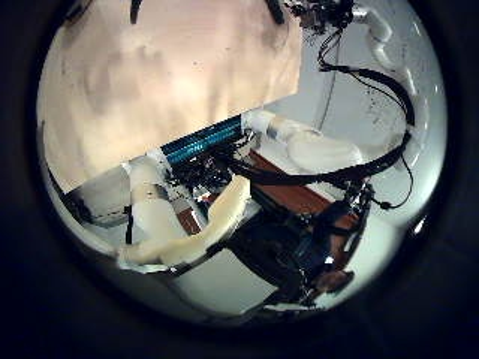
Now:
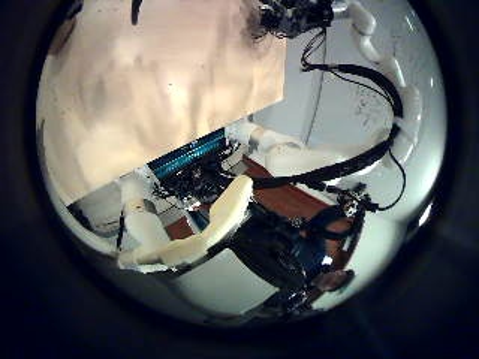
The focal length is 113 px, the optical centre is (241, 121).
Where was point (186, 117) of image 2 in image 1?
[205, 100]
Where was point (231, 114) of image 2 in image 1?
[246, 103]
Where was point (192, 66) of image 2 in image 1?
[214, 50]
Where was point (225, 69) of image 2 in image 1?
[244, 56]
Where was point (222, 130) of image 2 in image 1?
[238, 118]
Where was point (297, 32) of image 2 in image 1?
[313, 24]
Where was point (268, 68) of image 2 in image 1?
[284, 59]
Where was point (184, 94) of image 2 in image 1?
[205, 77]
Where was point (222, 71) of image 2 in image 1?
[242, 57]
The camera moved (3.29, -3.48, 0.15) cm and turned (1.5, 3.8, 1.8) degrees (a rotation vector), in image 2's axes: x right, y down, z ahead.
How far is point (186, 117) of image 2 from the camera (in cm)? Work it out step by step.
Same point in image 1: (205, 100)
Lens distortion: small
Without the rotation = (205, 100) rotated by (-1.5, -3.8, -1.8) degrees = (196, 104)
Disparity in y = 104 − 117 = -13 px
Pixels from centre = 104 − 121 = -17 px
Depth = (focal length × move down − pixels from centre × move ahead) / disparity = (113 × (-3.48) − (-17) × 0.15) / (-13) = (-393.24 − (-2.55)) / (-13) = -390.69 / (-13) = 30.1 cm
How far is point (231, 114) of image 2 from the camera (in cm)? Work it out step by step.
Same point in image 1: (246, 103)
Lens distortion: small
Without the rotation = (246, 103) rotated by (-1.5, -3.8, -1.8) degrees = (238, 106)
Disparity in y = 106 − 114 = -8 px, too small to triangulate
Estimated depth ≈ 41.8 cm
